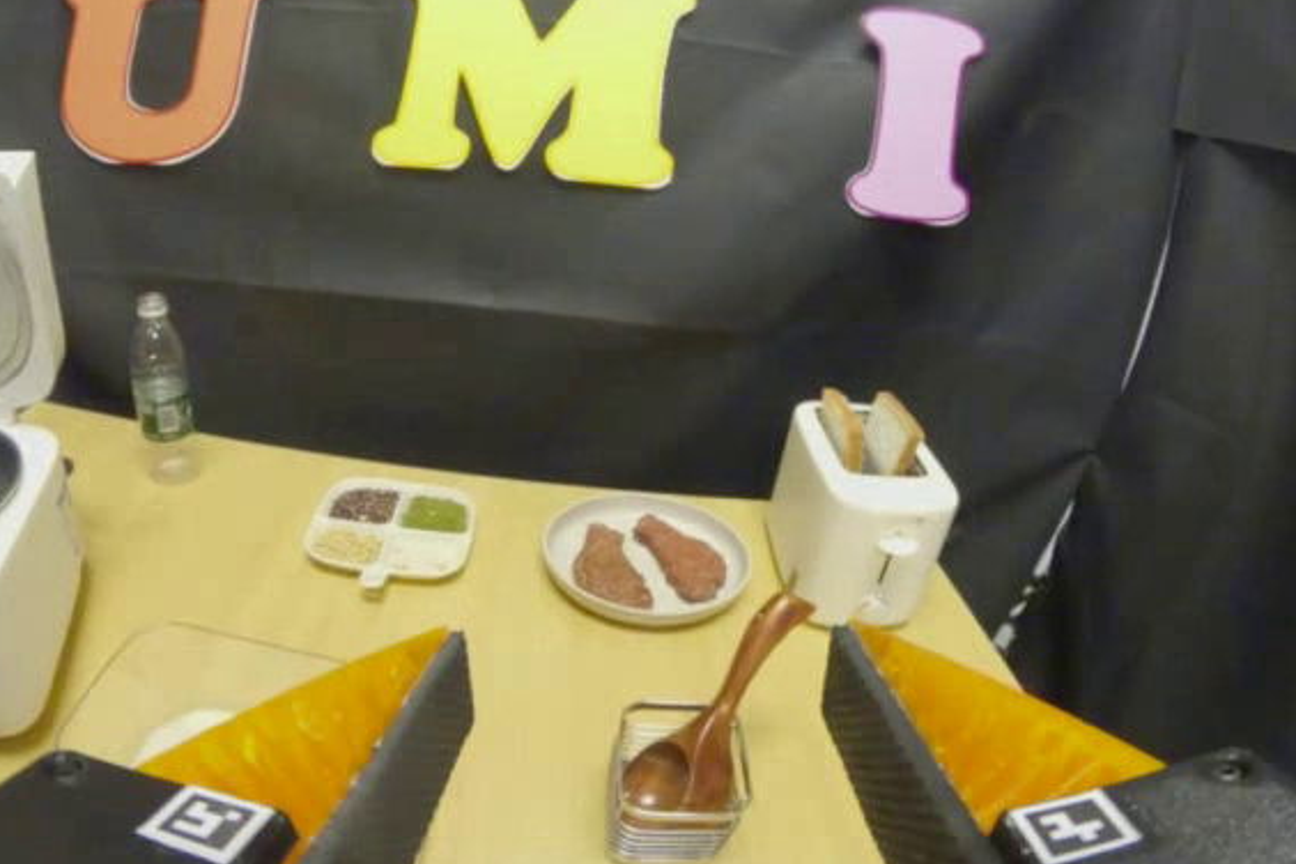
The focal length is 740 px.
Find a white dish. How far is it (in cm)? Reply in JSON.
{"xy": [614, 508], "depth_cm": 77.3}
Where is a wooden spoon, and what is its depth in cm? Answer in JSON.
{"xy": [676, 780], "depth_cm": 35.9}
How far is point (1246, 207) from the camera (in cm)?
75.8
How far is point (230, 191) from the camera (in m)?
0.777
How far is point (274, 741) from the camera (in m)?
0.092
